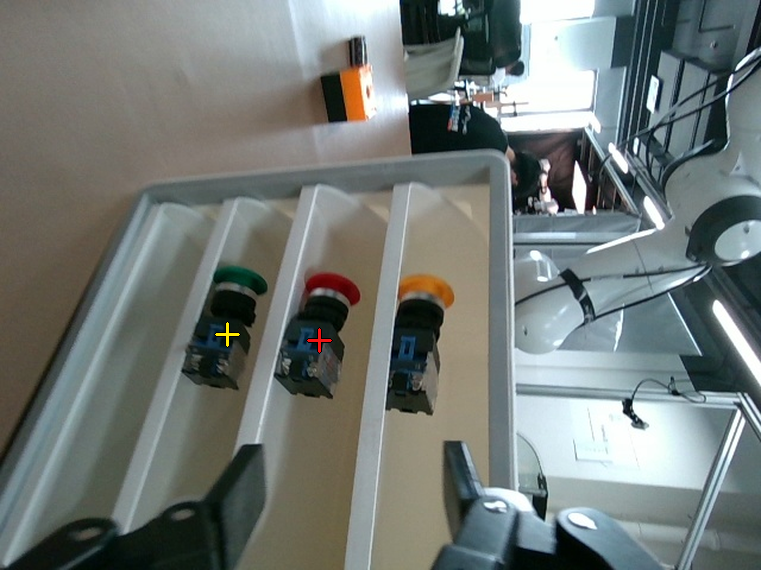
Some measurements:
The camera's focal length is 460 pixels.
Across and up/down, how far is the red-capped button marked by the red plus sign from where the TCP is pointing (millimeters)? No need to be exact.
28 mm to the left and 23 mm up
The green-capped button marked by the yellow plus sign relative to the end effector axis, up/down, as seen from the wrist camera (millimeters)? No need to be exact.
24 mm up
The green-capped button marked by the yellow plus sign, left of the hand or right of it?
Left
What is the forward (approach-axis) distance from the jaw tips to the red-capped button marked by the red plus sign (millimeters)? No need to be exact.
111 mm
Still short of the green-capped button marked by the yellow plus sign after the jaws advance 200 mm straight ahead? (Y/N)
N
